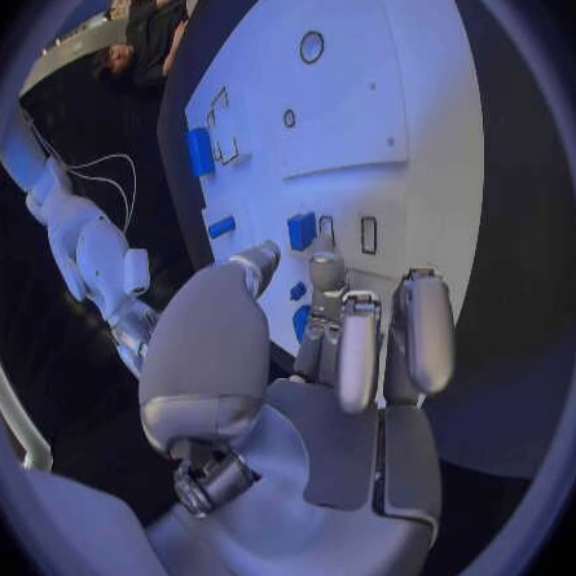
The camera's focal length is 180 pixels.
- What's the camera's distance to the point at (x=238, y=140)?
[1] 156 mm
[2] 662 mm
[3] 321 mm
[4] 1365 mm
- [1] 156 mm
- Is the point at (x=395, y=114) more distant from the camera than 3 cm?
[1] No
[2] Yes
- [2] Yes
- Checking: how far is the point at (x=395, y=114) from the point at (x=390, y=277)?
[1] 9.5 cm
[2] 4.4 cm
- [1] 9.5 cm
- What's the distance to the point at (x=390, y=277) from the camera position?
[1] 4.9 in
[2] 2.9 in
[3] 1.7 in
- [1] 4.9 in
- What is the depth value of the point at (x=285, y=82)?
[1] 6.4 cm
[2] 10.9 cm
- [2] 10.9 cm
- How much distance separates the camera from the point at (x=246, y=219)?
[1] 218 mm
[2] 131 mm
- [1] 218 mm
